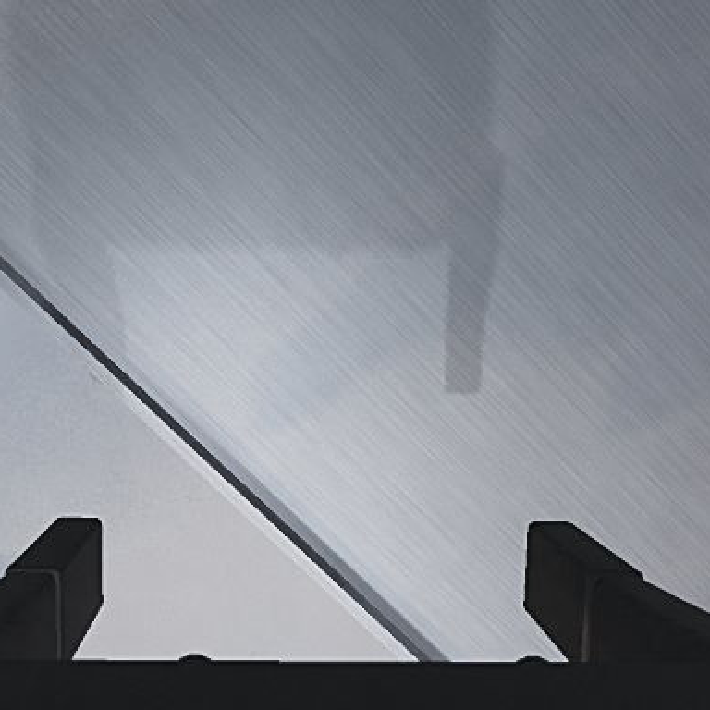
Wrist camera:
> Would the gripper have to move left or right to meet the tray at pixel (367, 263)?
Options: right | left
right
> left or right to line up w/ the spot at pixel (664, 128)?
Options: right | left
right
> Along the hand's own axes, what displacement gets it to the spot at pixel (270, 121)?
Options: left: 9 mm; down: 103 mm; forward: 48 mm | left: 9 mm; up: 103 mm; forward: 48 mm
left: 9 mm; up: 103 mm; forward: 48 mm
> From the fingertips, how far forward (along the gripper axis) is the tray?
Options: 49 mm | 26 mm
49 mm
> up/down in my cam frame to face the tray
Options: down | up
up
